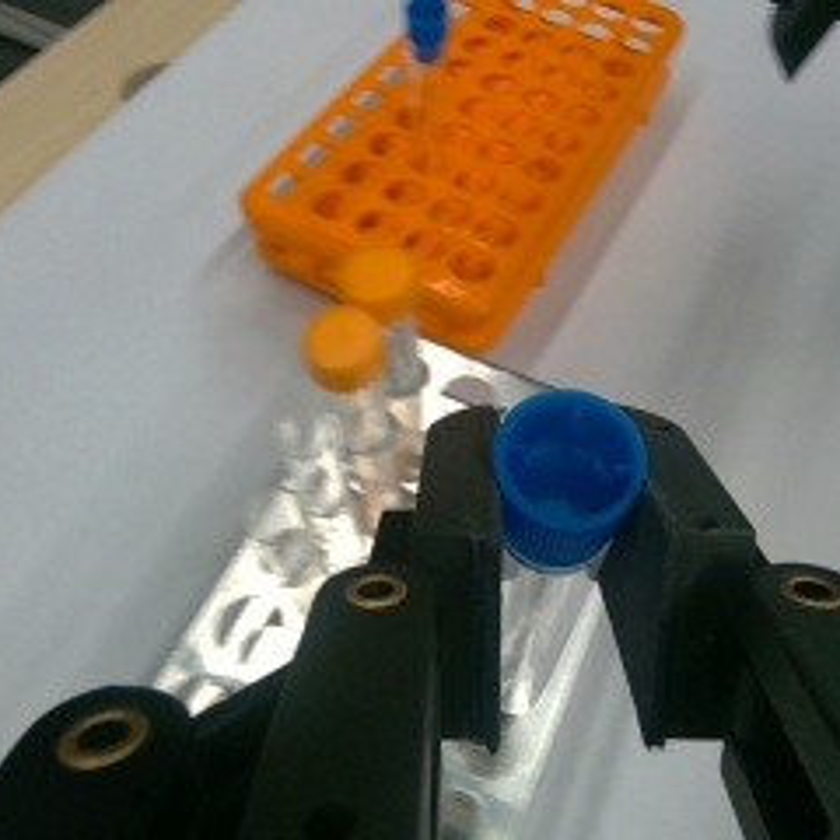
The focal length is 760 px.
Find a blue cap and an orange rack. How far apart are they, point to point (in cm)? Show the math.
Blue cap: pixel (568, 456), depth ~ 9.5 cm
Orange rack: pixel (449, 166), depth ~ 34.3 cm
Difference across the image ~ 12.2 cm
Depth difference = 34.3 - 9.5 = 24.8 cm
Distance = sqrt(difference across the image**2 + depth difference**2) = sqrt(12.2**2 + 24.8**2) = 27.6 cm
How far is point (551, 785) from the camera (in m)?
0.259
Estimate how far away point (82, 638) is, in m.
0.275
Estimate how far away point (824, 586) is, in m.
0.072
